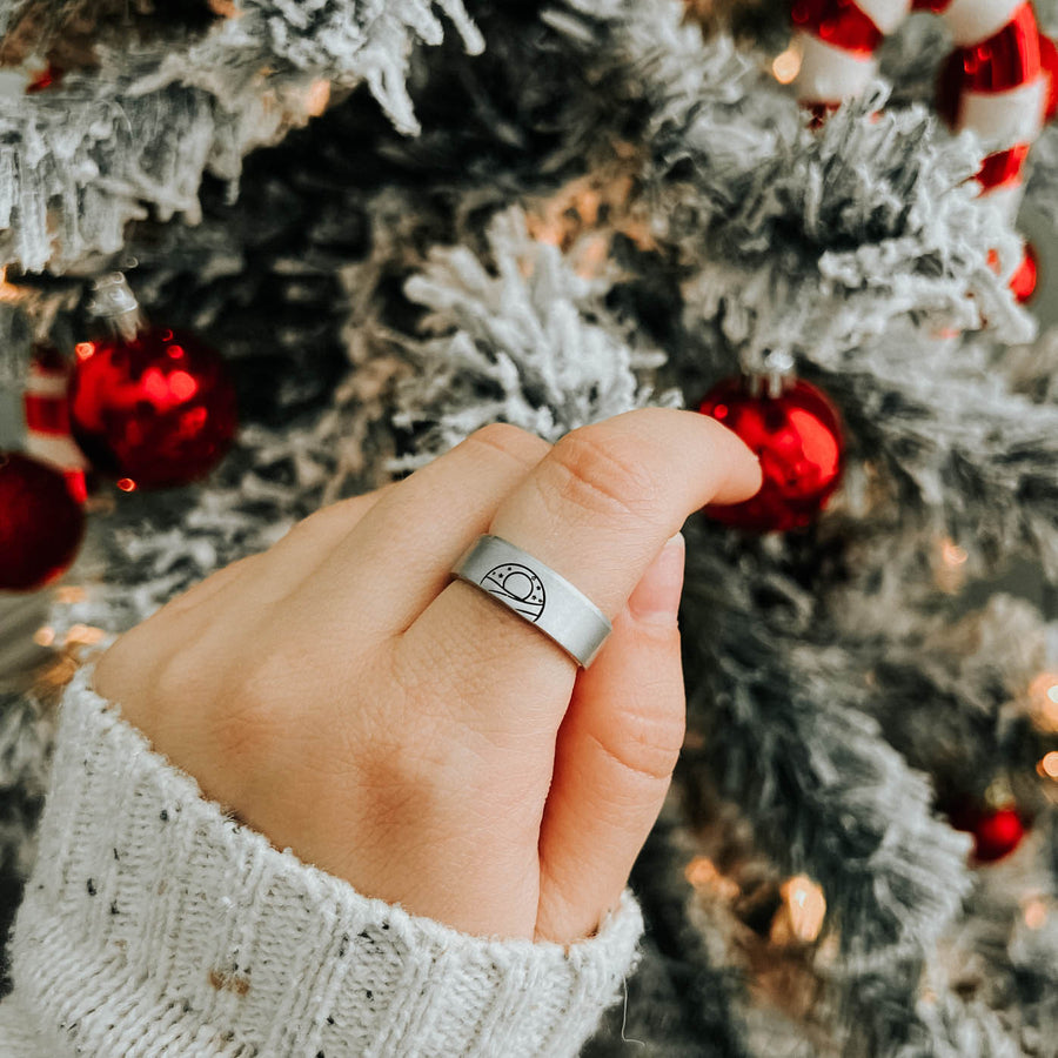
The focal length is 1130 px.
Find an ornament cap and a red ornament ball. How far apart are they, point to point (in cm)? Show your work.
Ornament cap: pixel (116, 305), depth ≈ 37.9 cm
Red ornament ball: pixel (152, 408), depth ≈ 38.7 cm
Gap in the image plane ≈ 3.5 cm
Depth gap = 38.7 - 37.9 = 0.8 cm
Distance = √(gap in the image plane² + depth gap²) = √(3.5² + 0.8²) = 3.6 cm
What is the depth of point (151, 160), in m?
0.337
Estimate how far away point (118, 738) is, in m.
0.332
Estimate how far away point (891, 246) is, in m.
0.324
